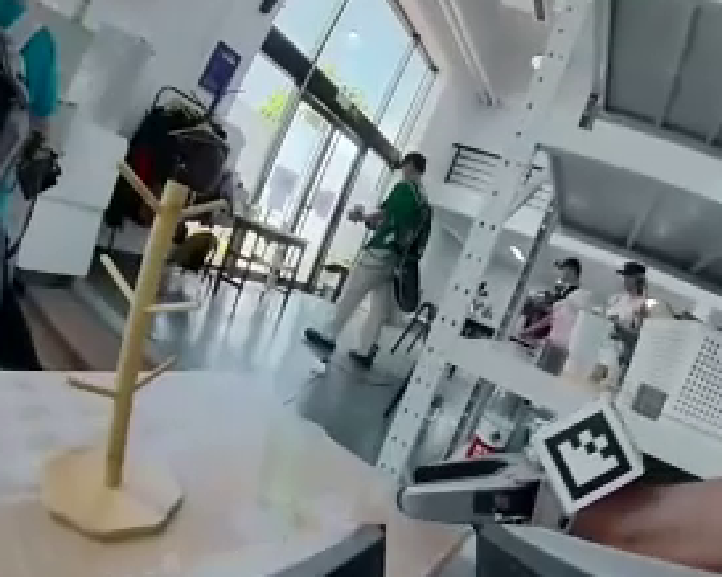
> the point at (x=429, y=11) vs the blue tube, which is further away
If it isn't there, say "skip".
skip
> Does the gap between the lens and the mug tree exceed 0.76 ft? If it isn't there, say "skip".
Yes
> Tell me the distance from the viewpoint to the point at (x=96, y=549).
1.0 ft
